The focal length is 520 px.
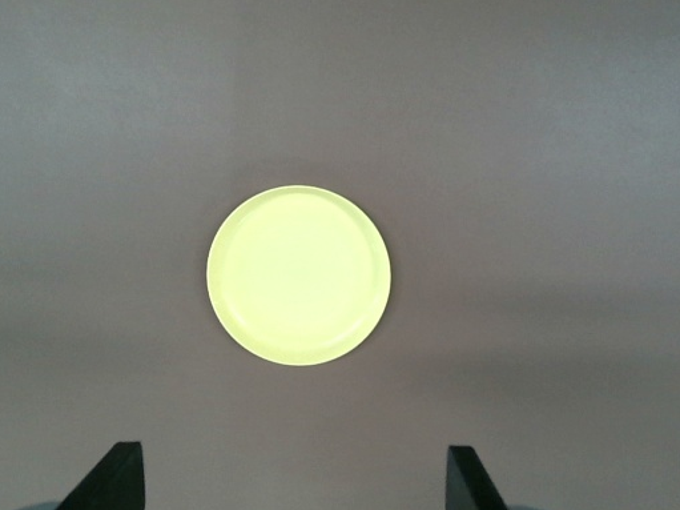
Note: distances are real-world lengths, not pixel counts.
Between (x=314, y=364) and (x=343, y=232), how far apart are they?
0.14 metres

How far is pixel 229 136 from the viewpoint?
1.658 ft

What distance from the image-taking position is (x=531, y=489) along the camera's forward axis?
568 millimetres

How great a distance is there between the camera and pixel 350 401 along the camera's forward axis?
551 millimetres

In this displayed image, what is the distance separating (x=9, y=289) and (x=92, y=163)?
0.530 feet

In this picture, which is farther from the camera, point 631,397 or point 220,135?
point 631,397

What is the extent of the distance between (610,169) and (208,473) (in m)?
0.53

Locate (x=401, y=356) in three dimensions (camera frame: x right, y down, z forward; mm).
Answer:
(65, 107, 544)

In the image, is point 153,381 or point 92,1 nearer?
point 92,1

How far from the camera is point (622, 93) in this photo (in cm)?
50.2

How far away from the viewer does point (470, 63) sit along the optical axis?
1.629 ft

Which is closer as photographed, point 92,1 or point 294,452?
point 92,1

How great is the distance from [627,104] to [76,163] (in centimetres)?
54.3

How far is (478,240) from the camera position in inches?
20.65

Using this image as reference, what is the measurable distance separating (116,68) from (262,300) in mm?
265

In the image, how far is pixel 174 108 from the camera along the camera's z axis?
50.1 centimetres

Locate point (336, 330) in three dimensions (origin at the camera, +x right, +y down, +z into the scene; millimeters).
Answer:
(-4, 79, 536)

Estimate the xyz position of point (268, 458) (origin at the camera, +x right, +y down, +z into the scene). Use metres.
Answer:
(-0.080, 0.226, 0.561)

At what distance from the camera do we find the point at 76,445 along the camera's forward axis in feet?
1.82

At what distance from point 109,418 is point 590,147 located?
575mm

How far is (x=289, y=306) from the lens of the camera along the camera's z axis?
0.53m
